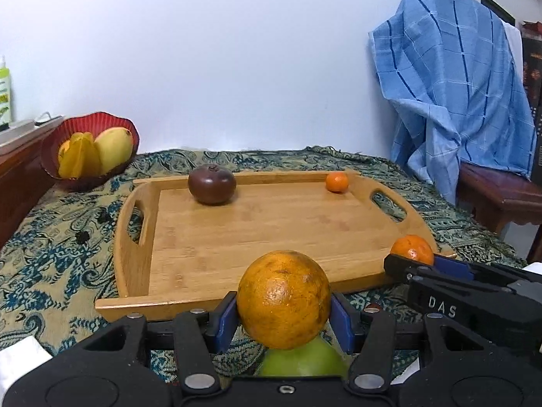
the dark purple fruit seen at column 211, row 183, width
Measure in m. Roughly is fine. 0.07 m
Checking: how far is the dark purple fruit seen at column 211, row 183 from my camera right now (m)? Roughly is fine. 0.37 m
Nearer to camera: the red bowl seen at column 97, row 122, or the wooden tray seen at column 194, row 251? the wooden tray
